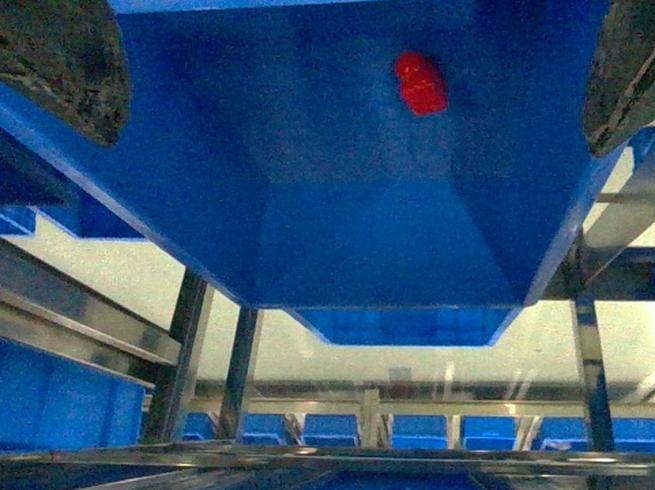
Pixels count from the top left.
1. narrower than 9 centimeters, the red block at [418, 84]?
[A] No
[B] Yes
[B]
